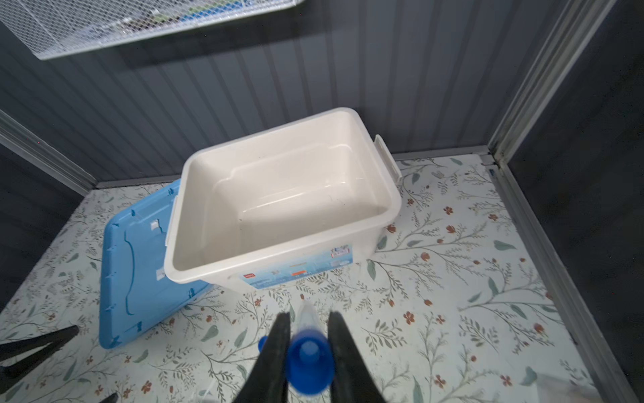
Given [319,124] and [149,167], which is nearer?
[319,124]

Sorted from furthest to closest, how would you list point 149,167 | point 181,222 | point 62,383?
1. point 149,167
2. point 62,383
3. point 181,222

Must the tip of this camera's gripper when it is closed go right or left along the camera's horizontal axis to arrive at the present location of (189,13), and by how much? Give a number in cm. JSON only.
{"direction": "left", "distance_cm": 14.9}

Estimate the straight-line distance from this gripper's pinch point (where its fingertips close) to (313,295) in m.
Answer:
0.336

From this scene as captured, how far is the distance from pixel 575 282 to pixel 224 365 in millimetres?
600

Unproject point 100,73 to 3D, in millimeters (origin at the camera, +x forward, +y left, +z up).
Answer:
(466, 433, 238)

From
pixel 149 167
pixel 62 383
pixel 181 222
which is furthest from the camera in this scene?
pixel 149 167

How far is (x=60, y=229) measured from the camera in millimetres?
676

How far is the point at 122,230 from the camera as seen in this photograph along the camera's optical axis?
582 mm

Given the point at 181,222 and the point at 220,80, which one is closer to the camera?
the point at 181,222

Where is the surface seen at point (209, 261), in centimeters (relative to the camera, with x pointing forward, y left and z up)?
(37.9, 16.9, -10.3)

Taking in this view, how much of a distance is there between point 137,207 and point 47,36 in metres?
0.394

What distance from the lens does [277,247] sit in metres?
0.281

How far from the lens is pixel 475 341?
32.8 centimetres

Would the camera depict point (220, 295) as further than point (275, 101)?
No

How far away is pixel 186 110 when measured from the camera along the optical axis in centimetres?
52.3

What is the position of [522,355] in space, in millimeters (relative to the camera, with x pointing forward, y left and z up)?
(310, -292, -204)

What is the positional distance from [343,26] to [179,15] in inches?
9.53

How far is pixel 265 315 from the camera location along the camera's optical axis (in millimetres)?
406

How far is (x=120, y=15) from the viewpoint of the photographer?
297 mm

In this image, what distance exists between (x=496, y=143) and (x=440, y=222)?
0.255 metres

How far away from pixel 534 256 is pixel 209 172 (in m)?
0.599

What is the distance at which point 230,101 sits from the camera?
1.629 feet

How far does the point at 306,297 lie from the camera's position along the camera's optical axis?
41.0 cm

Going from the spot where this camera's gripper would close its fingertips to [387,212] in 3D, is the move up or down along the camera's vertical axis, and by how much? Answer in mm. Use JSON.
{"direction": "up", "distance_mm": 31}

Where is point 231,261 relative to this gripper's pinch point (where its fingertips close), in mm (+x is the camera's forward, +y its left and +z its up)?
(190, 98, -26)

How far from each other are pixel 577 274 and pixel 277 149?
0.551m
